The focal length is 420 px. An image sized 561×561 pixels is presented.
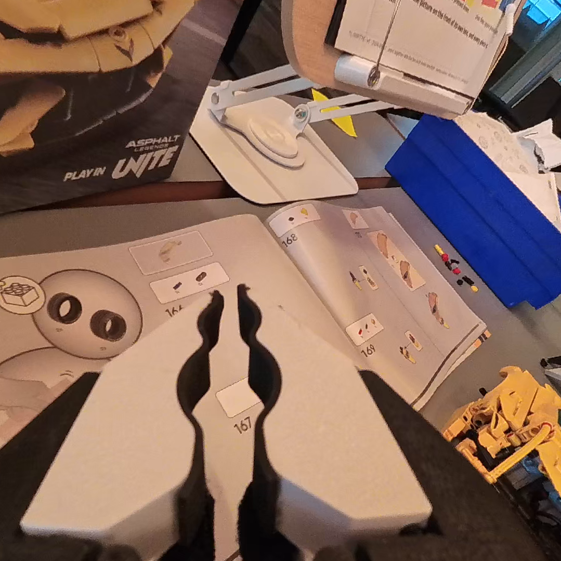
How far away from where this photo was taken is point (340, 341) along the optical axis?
308 mm

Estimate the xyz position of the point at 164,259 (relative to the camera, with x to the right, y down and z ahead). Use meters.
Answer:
(-0.077, -0.011, 0.269)

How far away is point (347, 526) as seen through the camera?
61 mm

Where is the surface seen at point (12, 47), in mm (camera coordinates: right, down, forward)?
(-109, -92, 171)

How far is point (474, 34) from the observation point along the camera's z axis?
0.433 meters

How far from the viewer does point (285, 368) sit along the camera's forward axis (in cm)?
9.5

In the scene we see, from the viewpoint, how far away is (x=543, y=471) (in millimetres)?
270

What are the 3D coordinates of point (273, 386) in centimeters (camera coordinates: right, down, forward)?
(-0.2, 2.6, 9.6)

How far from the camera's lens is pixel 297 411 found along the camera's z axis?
0.083 metres

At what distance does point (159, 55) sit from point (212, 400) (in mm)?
190

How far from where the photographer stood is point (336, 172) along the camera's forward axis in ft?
1.762

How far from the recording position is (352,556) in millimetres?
58

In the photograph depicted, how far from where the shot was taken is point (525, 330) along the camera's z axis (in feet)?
1.918
